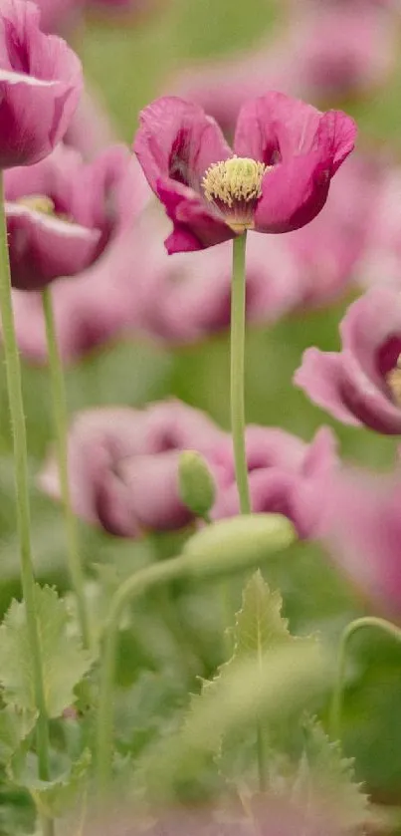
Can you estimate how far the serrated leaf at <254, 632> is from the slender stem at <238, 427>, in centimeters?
8.9 centimetres
